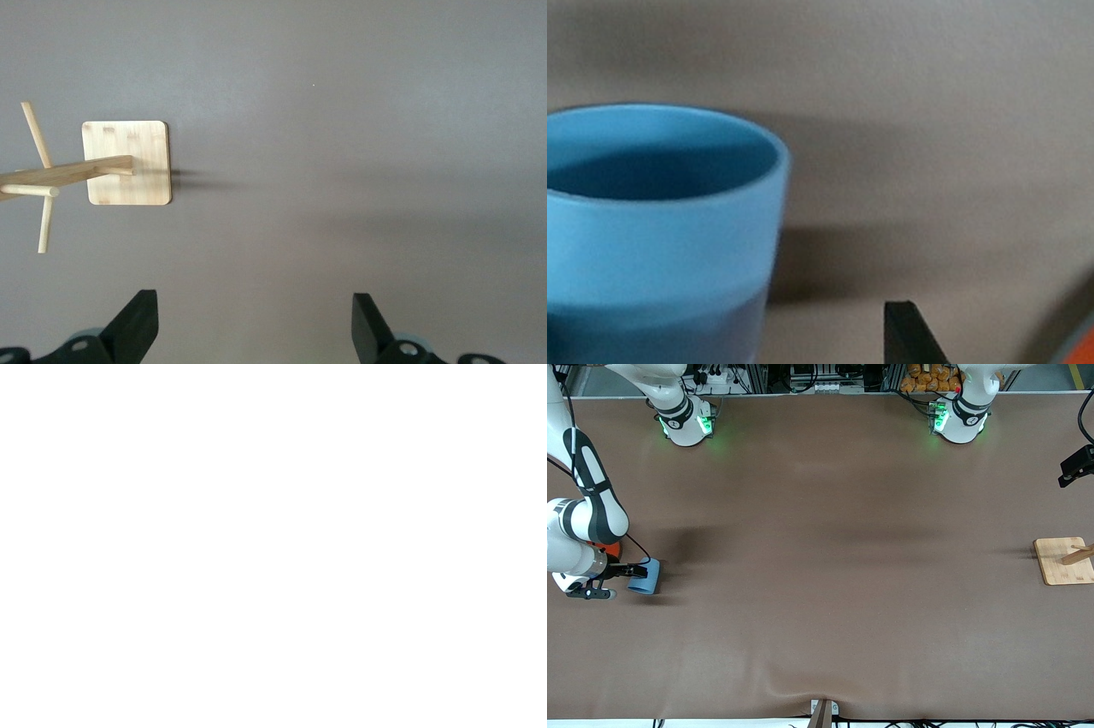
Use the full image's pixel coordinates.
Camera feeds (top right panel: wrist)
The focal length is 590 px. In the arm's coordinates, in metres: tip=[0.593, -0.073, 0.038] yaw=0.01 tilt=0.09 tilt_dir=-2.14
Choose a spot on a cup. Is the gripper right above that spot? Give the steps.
Cup: pixel (640, 235)
Going straight down, the gripper lands at: (711, 314)
Gap right in the picture ≈ -0.014 m
Gap up in the picture ≈ 0.033 m
Picture right, in the arm's axes = (cos(yaw), sin(yaw)) = (cos(0.01), sin(0.01)) = (1.000, 0.010)
Picture up, in the arm's axes = (-sin(yaw), cos(yaw)) = (-0.010, 1.000)
Move = gap right × picture right + gap up × picture up = -0.014 × (1.000, 0.010) + 0.033 × (-0.010, 1.000) = (-0.014, 0.033) m
Target = tip + move = (0.593, -0.073) + (-0.014, 0.033) = (0.579, -0.040) m
Length of the move = √((-0.014)² + 0.033²) = 0.036 m
Lined up (within 0.02 m)? 0.036 ≥ 0.02, so no
